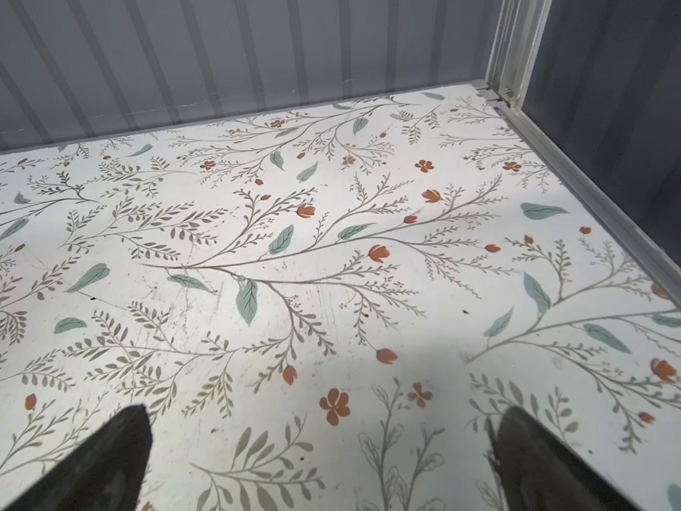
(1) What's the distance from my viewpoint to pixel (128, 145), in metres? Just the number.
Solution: 0.382
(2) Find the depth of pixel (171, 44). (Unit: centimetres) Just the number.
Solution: 37.8
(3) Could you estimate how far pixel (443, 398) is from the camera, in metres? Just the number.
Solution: 0.200
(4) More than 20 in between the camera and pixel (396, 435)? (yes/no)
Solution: no
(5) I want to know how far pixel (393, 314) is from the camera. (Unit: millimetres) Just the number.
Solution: 232
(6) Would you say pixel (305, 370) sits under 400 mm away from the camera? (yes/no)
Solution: yes
